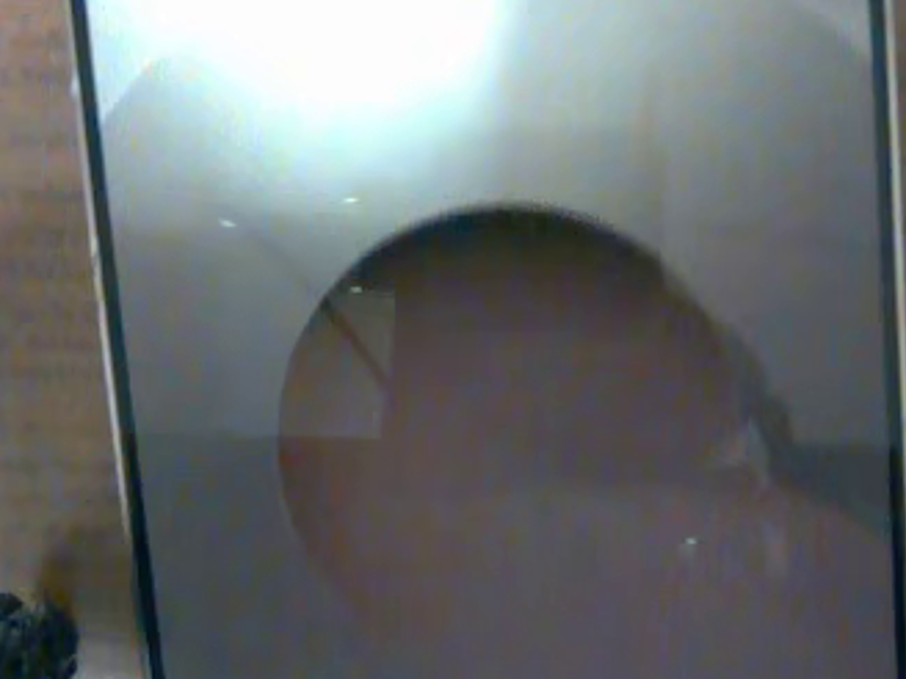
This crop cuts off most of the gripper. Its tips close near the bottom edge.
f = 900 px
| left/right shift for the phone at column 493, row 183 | Right: 0.001 m |
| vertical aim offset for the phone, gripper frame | Up: 0.047 m |
